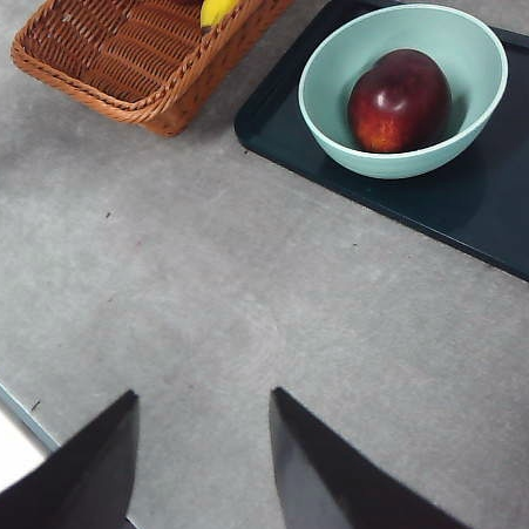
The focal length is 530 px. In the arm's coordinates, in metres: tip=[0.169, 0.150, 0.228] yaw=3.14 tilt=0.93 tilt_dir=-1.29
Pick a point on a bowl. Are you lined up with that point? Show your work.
Bowl: pixel (333, 56)
Spot straight below the gripper: (332, 505)
Gap right in the image ≈ 0.041 m
Gap up in the image ≈ 0.281 m
Image right, in the arm's axes = (cos(yaw), sin(yaw)) = (cos(3.14), sin(3.14)) = (-1.000, 0.002)
Image up, in the arm's axes = (-sin(yaw), cos(yaw)) = (-0.002, -1.000)
Move = gap right × image right + gap up × image up = 0.041 × (-1.000, 0.002) + 0.281 × (-0.002, -1.000) = (-0.042, -0.281) m
Target = tip + move = (0.169, 0.150) + (-0.042, -0.281) = (0.127, -0.131) m
Length of the move = √((-0.042)² + (-0.281)²) = 0.284 m
Lined up (within 0.02 m)? 0.284 ≥ 0.02, so no
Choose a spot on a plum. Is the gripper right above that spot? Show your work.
Plum: pixel (400, 99)
Spot straight below the gripper: (332, 505)
Gap right in the image ≈ 0.075 m
Gap up in the image ≈ 0.218 m
Image right, in the arm's axes = (cos(yaw), sin(yaw)) = (cos(3.14), sin(3.14)) = (-1.000, 0.002)
Image up, in the arm's axes = (-sin(yaw), cos(yaw)) = (-0.002, -1.000)
Move = gap right × image right + gap up × image up = 0.075 × (-1.000, 0.002) + 0.218 × (-0.002, -1.000) = (-0.075, -0.218) m
Target = tip + move = (0.169, 0.150) + (-0.075, -0.218) = (0.094, -0.068) m
Length of the move = √((-0.075)² + (-0.218)²) = 0.231 m
Lined up (within 0.02 m)? 0.231 ≥ 0.02, so no
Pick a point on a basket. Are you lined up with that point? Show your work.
Basket: pixel (123, 60)
Spot straight below the gripper: (332, 505)
Gap right in the image ≈ -0.143 m
Gap up in the image ≈ 0.383 m
Image right, in the arm's axes = (cos(yaw), sin(yaw)) = (cos(3.14), sin(3.14)) = (-1.000, 0.002)
Image up, in the arm's axes = (-sin(yaw), cos(yaw)) = (-0.002, -1.000)
Move = gap right × image right + gap up × image up = -0.143 × (-1.000, 0.002) + 0.383 × (-0.002, -1.000) = (0.142, -0.383) m
Target = tip + move = (0.169, 0.150) + (0.142, -0.383) = (0.311, -0.233) m
Length of the move = √(0.142² + (-0.383)²) = 0.408 m
Lined up (within 0.02 m)? 0.408 ≥ 0.02, so no
